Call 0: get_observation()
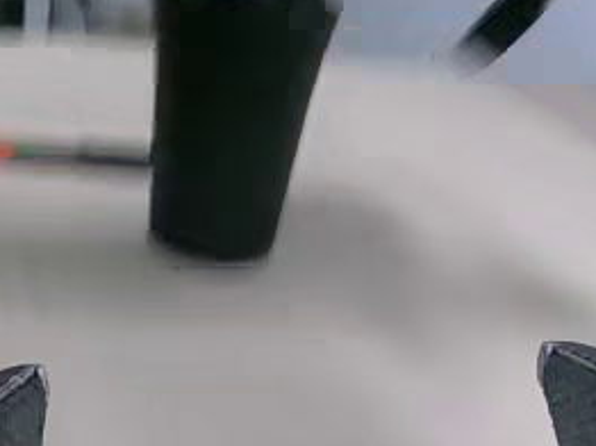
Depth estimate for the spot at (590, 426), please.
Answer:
9.3 cm
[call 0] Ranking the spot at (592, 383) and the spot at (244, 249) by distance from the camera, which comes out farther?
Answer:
The spot at (244, 249)
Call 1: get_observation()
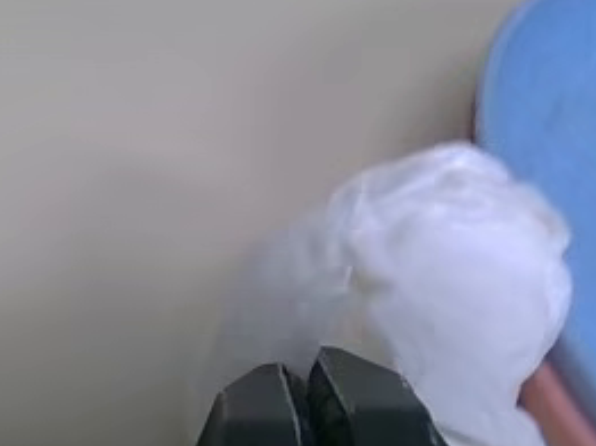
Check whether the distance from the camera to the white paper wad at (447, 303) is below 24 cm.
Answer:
Yep
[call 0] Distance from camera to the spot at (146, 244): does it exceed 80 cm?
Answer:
Nope
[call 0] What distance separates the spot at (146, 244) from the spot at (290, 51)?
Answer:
11.1 cm
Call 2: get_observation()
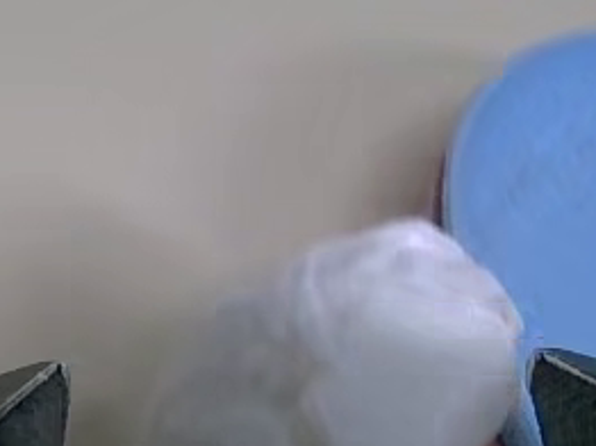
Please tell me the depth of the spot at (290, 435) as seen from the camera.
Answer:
9.4 cm
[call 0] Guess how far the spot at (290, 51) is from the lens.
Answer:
38.0 cm
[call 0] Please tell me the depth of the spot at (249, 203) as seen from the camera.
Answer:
40.7 cm
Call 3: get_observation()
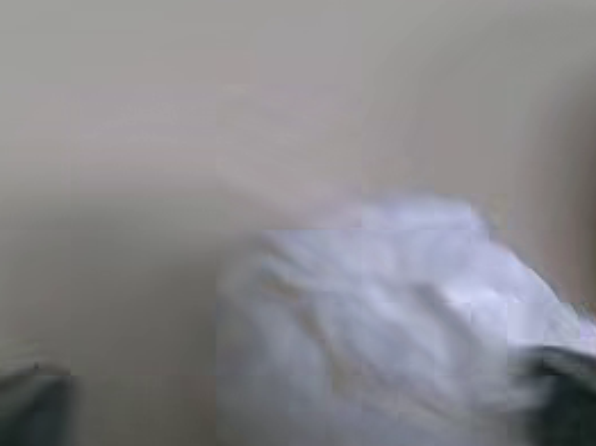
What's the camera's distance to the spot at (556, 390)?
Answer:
9.3 cm
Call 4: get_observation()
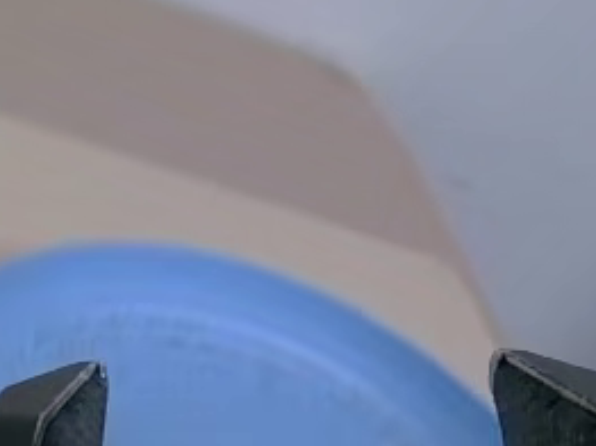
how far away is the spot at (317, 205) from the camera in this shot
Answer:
42.3 cm
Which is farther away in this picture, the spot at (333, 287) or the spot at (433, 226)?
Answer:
The spot at (433, 226)
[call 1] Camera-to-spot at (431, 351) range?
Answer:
10.6 cm
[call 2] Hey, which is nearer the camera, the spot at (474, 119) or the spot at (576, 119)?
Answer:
The spot at (474, 119)
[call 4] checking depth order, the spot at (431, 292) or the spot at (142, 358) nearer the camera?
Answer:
The spot at (142, 358)
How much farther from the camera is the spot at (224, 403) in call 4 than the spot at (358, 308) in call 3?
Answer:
15.2 cm
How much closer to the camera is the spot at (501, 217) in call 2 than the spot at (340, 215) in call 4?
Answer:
22.8 cm
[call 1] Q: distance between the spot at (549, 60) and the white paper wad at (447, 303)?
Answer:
10.8 cm
